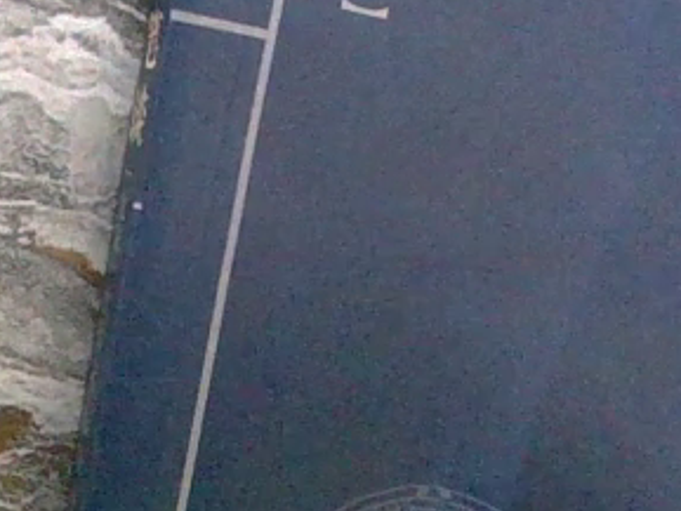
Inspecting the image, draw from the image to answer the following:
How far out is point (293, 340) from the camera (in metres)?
0.087

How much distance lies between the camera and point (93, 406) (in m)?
0.083

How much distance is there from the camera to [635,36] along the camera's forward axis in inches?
3.64

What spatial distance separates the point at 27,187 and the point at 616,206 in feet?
0.189

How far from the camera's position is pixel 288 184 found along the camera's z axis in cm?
8.4

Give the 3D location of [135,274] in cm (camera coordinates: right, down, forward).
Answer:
(-1.8, 0.2, 8.1)

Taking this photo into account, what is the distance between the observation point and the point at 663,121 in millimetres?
95

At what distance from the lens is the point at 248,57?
80 millimetres

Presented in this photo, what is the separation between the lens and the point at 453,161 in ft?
0.291

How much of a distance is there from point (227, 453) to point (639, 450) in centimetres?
4.4

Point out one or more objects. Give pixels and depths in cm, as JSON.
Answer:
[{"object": "thin navy booklet", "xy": [545, 257], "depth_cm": 9.4}]

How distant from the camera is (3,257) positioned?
0.084 m

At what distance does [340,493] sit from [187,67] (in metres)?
0.043

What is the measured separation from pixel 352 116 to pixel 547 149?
2.0 cm

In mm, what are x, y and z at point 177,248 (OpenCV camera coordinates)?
(-14, -1, 81)
